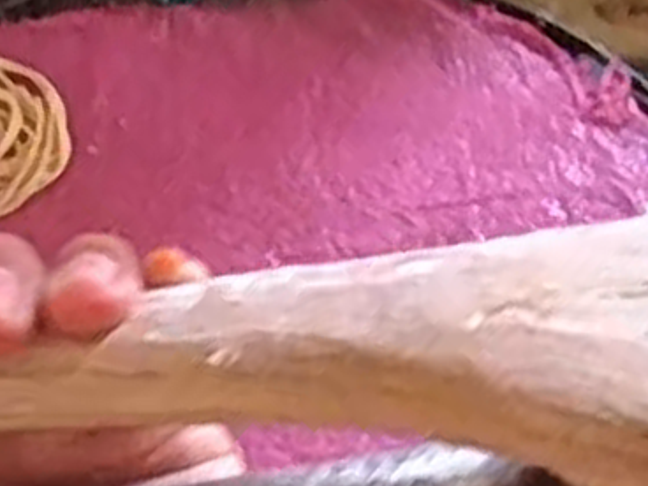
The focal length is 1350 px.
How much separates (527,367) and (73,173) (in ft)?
0.983

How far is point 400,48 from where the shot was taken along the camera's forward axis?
0.516m

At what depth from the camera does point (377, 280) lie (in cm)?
23.4

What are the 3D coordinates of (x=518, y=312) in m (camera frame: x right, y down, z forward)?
(0.032, 0.012, 0.225)

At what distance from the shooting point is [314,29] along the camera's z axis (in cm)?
52.0

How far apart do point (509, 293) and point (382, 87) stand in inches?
11.27

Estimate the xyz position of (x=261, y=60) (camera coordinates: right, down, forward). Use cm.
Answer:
(-2.4, -6.9, 51.5)

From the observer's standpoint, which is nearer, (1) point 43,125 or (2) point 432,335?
(2) point 432,335

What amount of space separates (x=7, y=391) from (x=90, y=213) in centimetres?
25.3

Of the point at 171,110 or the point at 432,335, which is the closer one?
the point at 432,335

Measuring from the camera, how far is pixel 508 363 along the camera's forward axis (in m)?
0.219

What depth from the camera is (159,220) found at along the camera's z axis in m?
0.476

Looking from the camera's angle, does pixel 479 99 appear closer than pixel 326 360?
No

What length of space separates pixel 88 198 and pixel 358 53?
0.117 m

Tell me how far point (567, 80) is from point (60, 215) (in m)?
0.193

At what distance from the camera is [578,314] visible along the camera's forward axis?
0.224 metres

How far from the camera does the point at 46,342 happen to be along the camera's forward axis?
0.229 metres

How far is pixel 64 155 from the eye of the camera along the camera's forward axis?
49.1cm

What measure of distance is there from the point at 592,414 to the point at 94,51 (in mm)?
345

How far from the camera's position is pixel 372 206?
1.567 ft

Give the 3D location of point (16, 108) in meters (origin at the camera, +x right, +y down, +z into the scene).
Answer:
(-0.115, -0.050, 0.499)
